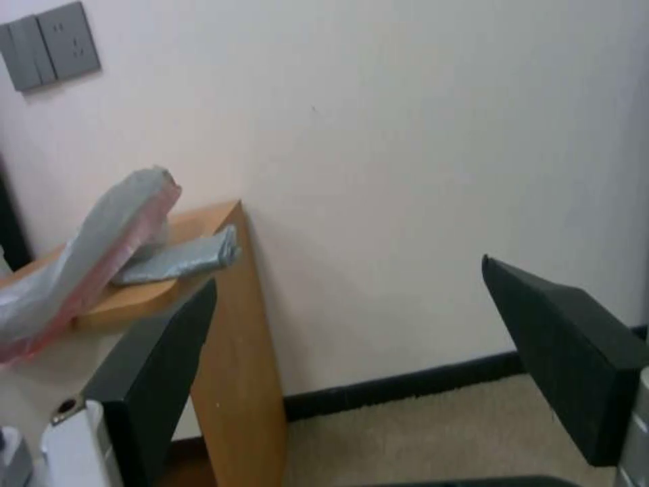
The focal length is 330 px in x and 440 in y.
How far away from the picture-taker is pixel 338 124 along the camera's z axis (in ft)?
2.16

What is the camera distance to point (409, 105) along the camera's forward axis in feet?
2.12

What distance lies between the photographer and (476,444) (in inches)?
26.99

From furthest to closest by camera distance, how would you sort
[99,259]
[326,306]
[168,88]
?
[326,306] → [168,88] → [99,259]

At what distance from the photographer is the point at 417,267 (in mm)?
732

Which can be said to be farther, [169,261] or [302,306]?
[302,306]

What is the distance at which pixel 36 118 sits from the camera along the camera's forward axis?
25.96 inches

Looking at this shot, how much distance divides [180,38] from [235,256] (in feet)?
1.30

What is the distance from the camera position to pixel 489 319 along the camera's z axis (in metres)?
0.76

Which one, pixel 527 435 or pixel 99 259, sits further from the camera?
pixel 527 435

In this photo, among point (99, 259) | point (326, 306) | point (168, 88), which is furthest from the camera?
point (326, 306)

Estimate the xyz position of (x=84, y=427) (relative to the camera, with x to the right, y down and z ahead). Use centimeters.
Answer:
(-4.9, 2.8, 6.6)

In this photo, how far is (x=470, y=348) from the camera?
2.563 feet

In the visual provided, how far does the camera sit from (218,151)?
67.4 centimetres

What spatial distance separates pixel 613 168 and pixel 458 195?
0.32 metres

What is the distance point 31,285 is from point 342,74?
0.53 meters

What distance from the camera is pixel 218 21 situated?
0.61m

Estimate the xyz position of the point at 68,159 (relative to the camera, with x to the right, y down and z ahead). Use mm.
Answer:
(-537, -127, 680)

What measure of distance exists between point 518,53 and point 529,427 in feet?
1.87

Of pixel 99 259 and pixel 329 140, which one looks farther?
pixel 329 140

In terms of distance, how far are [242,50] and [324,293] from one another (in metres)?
0.41

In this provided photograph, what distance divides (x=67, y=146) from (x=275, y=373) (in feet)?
1.88

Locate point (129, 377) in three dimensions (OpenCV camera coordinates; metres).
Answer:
(-0.046, 0.024, 0.076)
